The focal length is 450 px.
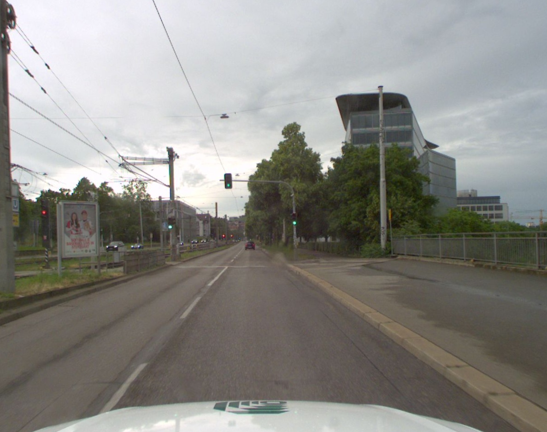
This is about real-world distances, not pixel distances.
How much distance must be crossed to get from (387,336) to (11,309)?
292 inches

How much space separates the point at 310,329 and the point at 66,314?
5.10m

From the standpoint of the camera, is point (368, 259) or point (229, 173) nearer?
point (368, 259)

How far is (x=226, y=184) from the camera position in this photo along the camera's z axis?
3079 cm

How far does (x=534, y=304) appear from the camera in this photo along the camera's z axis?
9145 millimetres

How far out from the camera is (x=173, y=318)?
817 centimetres

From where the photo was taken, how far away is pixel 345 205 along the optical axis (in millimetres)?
34824

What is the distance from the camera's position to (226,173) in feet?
100

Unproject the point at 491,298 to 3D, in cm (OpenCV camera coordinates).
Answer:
(462, 176, 986)

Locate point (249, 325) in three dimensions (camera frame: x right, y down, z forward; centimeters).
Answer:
(-44, 183, 752)

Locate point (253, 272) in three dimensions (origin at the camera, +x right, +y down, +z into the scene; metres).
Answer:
(-0.97, 2.54, 20.24)

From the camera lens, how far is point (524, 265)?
59.0 feet

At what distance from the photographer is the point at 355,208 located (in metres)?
32.4

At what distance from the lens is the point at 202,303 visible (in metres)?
10.0

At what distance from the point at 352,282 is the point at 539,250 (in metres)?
6.19

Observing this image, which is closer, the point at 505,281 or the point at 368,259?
the point at 505,281

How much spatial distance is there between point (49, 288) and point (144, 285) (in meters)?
3.97

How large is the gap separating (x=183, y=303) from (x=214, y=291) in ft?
7.75

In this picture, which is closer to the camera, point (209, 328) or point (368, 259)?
point (209, 328)

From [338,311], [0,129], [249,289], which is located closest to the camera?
[338,311]

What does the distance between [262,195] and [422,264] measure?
19458mm

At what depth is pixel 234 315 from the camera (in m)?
8.58

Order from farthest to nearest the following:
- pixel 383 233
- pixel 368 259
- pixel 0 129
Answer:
pixel 383 233, pixel 368 259, pixel 0 129
